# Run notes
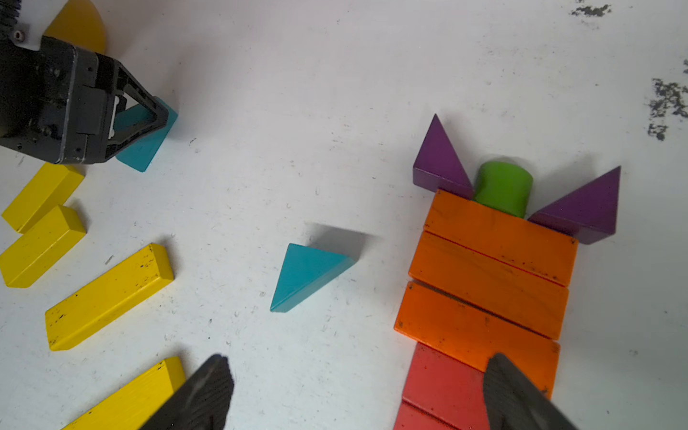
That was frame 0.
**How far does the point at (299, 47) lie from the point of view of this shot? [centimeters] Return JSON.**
{"value_cm": 29.5}

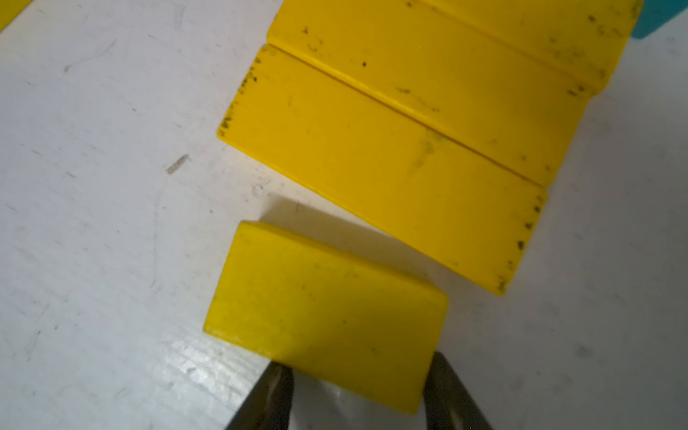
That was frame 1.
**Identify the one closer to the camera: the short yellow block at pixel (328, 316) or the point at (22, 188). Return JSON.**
{"value": "short yellow block at pixel (328, 316)"}

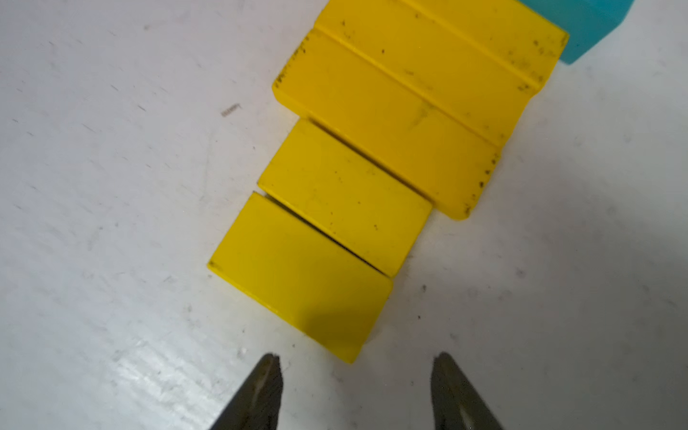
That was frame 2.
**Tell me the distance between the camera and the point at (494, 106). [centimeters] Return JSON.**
{"value_cm": 12.5}

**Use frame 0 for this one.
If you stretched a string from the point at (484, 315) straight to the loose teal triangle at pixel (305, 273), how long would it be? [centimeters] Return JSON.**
{"value_cm": 11.2}

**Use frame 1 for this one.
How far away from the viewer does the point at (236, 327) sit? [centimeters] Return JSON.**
{"value_cm": 9.0}

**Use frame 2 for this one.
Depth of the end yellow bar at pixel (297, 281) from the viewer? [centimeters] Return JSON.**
{"value_cm": 11.8}

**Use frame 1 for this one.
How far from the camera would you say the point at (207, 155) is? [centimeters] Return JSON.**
{"value_cm": 10.7}

